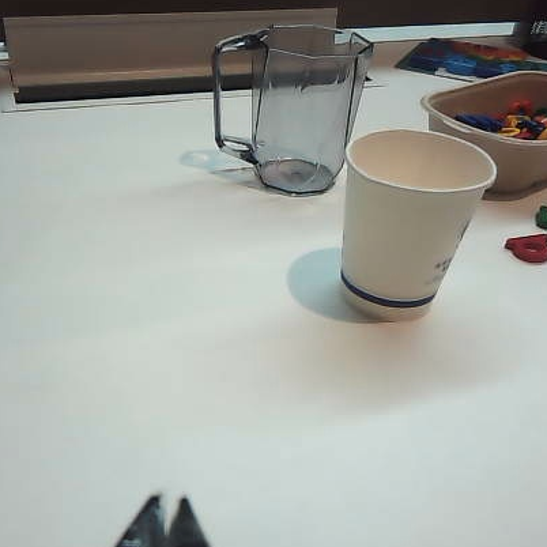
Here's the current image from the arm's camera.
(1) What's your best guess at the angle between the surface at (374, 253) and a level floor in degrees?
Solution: 83
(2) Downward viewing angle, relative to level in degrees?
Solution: 35
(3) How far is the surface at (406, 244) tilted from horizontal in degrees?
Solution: 83
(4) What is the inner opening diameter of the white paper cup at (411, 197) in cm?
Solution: 7
